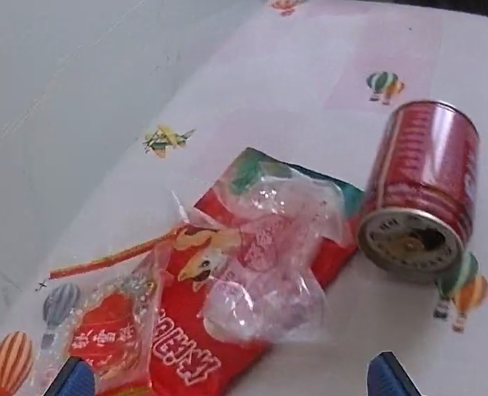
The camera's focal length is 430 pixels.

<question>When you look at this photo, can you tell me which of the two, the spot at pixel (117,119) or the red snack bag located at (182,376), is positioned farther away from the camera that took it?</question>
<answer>The spot at pixel (117,119)</answer>
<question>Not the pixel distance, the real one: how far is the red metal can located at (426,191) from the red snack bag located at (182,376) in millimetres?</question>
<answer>Roughly 165 mm</answer>
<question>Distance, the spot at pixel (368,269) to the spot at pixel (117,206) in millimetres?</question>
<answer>Roughly 239 mm</answer>
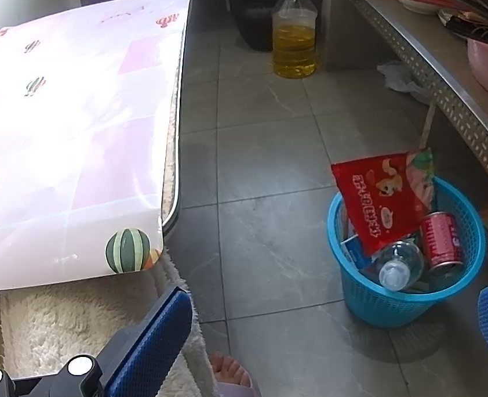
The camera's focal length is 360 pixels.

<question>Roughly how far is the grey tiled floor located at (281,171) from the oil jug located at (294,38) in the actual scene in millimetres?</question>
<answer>Roughly 523 mm</answer>
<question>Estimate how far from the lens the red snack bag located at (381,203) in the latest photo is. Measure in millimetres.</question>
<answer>Roughly 497 mm</answer>
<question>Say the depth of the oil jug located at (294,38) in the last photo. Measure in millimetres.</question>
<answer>Roughly 1110 mm</answer>
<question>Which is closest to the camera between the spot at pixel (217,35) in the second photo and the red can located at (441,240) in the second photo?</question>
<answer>The red can located at (441,240) in the second photo</answer>
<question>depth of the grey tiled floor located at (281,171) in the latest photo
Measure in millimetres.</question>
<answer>Roughly 894 mm</answer>
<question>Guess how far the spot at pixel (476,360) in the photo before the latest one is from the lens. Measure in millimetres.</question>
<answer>Roughly 171 mm</answer>
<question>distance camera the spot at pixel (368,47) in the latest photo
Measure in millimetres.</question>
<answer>Roughly 1113 mm</answer>
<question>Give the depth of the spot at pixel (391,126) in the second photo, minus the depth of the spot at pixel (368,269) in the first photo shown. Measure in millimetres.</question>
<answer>724 mm</answer>
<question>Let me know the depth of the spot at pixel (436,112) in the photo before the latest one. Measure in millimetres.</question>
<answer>Roughly 222 mm</answer>
